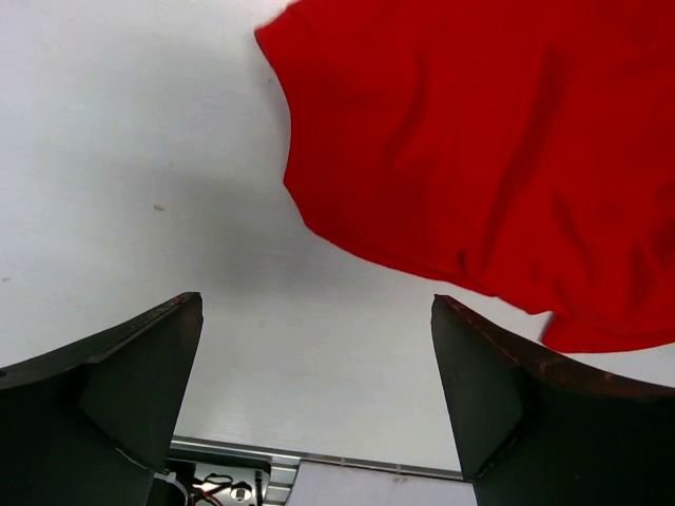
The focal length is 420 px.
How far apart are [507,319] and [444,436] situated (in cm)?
13.1

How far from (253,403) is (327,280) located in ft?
0.429

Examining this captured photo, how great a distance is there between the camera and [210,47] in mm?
211

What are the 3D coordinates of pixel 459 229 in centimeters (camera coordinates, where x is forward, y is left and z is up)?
(25.2, -7.9, 1.7)

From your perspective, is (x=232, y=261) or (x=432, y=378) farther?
(x=432, y=378)

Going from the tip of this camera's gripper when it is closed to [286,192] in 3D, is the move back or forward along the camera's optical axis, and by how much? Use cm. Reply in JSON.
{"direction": "forward", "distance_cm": 10.0}

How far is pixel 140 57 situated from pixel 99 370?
0.610ft

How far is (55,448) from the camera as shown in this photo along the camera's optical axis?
0.238 ft

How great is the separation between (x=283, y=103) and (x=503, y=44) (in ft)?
0.384

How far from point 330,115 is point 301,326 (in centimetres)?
15.0

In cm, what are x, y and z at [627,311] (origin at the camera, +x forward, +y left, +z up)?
(26.5, -19.2, -3.5)

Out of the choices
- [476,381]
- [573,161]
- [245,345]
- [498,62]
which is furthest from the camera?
[245,345]

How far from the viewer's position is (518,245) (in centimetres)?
25.4

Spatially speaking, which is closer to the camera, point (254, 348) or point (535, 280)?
point (535, 280)

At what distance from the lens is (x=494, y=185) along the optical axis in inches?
9.49

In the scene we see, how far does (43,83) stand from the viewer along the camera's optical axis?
0.712ft

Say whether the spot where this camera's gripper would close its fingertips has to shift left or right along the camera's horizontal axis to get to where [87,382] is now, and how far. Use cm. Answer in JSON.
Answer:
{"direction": "left", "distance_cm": 4.3}

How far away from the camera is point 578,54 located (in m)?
0.210

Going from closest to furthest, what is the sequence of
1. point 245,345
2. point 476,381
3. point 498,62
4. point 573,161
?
point 476,381, point 498,62, point 573,161, point 245,345

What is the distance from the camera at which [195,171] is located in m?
0.242

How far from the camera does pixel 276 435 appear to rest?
0.356 meters

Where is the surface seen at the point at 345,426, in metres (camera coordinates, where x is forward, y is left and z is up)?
(0.352, -0.014, -0.144)

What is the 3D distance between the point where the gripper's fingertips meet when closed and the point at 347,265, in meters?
0.127

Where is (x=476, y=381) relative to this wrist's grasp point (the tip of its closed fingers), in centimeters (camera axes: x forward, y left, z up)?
(-4.6, -4.2, -1.4)

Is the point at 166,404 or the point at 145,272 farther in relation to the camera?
the point at 145,272

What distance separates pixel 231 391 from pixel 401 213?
0.648 feet

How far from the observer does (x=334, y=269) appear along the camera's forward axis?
0.276 m
